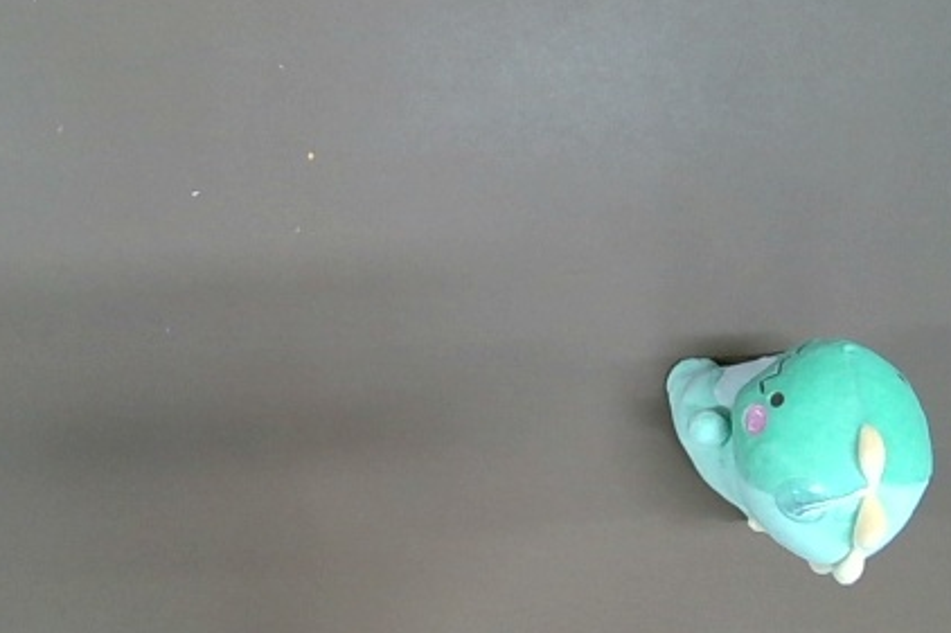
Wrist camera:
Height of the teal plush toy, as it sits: 0.18 metres.
